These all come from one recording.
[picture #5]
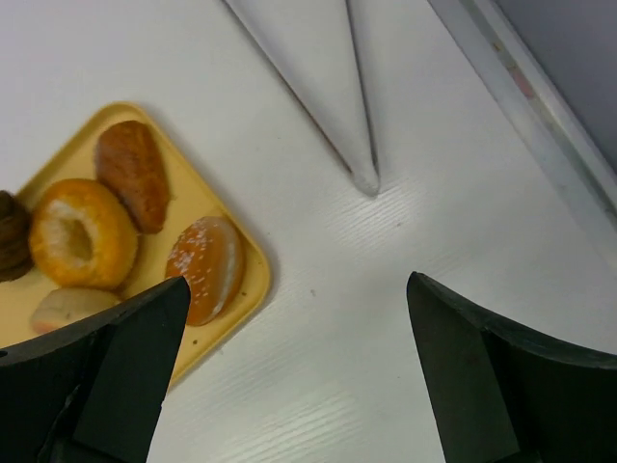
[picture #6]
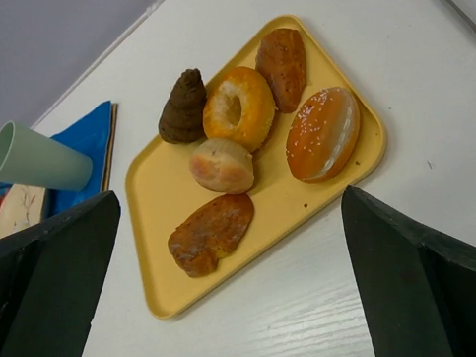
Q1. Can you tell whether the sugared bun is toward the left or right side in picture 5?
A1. left

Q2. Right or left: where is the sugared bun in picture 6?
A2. right

